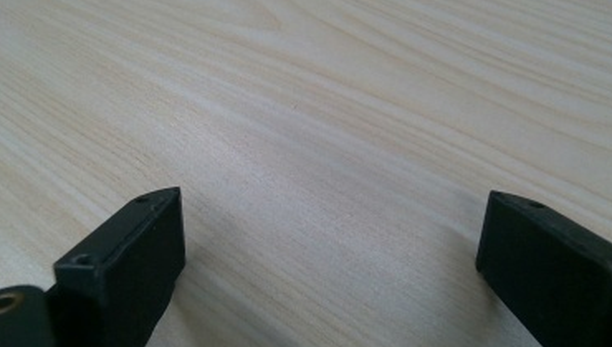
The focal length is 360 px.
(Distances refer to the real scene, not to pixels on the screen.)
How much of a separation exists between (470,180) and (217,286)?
0.09 meters

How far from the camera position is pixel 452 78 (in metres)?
0.14

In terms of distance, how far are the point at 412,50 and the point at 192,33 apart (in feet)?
0.29

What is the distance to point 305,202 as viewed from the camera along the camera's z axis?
0.11 meters

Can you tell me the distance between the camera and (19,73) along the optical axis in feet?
0.45

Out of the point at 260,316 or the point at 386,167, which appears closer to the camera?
the point at 260,316

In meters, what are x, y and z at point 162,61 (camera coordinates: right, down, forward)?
(-0.056, -0.044, 0.140)

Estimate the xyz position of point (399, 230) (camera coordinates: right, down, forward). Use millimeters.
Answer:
(28, 17, 109)

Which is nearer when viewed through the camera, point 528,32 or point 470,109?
point 470,109

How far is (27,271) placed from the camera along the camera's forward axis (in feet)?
0.33

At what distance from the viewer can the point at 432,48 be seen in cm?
14.6

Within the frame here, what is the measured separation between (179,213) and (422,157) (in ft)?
0.26

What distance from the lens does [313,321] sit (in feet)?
0.31

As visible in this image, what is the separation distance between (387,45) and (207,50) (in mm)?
73

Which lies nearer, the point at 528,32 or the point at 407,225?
the point at 407,225

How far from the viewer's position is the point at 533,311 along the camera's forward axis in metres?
0.07

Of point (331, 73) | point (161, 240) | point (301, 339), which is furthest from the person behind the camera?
point (331, 73)

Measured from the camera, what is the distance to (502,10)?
6.22 inches

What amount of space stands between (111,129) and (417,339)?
11.8 centimetres

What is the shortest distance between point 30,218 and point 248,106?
78mm

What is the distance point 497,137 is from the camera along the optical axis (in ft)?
0.41

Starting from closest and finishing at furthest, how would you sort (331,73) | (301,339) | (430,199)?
1. (301,339)
2. (430,199)
3. (331,73)

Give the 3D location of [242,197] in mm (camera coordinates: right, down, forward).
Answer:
(-20, 8, 113)
